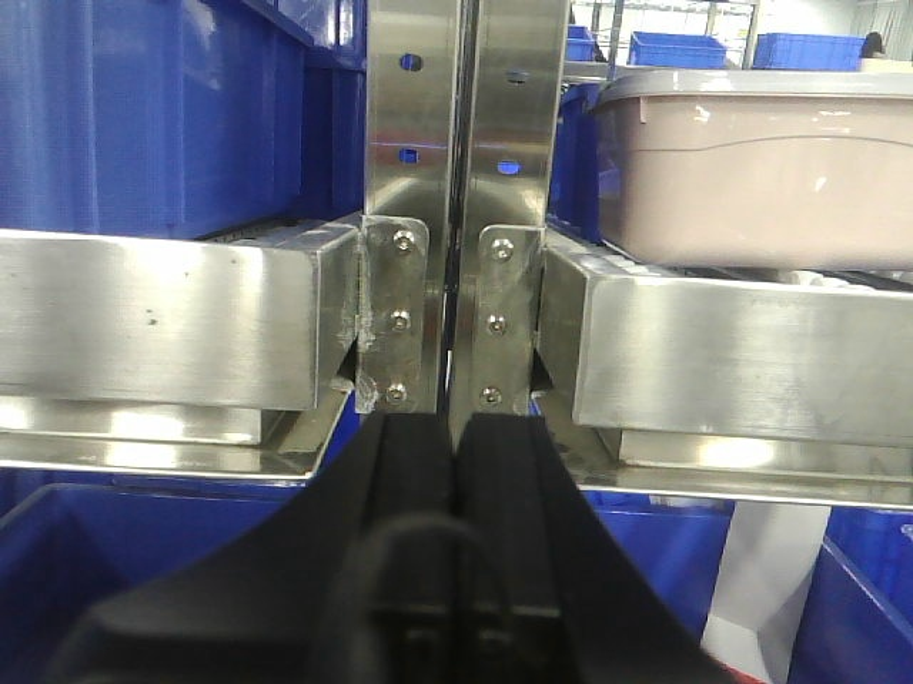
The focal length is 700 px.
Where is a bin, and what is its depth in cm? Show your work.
Position in the image: (755, 170)
Edge pixels: (751, 267), (754, 71)
Size in the image = √((754 − 751)² + (267 − 71)²) = 196 px
Physical size ≈ 14.7 cm
Distance = focal length × physical size / size in the image = 700 × 14.7 / 196 = 52.5 cm
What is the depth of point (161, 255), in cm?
26.5
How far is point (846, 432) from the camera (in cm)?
29.9
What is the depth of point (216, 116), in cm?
47.0
